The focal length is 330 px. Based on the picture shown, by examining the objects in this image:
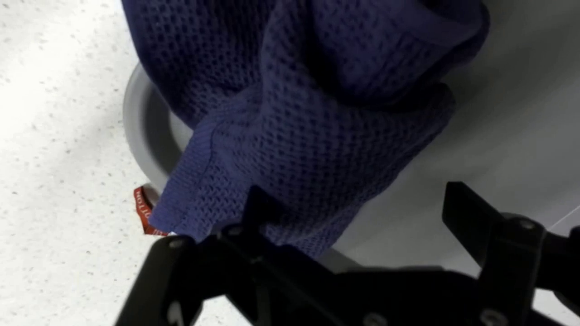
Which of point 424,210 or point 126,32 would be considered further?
point 424,210

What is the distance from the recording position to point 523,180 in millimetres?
222

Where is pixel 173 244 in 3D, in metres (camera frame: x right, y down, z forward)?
(-0.038, 0.027, 0.104)

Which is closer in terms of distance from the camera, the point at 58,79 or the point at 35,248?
the point at 58,79

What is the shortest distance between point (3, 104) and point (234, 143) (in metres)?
0.15

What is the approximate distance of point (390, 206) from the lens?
228 mm

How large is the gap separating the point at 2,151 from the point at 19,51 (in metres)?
0.07

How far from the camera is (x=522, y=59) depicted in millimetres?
186

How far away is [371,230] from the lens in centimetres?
23.7

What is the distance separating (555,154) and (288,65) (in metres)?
0.20

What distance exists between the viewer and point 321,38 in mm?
109

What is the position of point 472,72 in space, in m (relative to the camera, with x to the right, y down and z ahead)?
(0.102, -0.050, 0.188)

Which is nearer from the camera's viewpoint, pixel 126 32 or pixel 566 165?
pixel 126 32

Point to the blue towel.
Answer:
(294, 136)

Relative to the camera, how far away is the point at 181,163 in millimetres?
184

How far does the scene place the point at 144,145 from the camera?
18.4cm

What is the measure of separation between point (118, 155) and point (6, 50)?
0.08m

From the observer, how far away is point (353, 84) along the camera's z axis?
111 mm
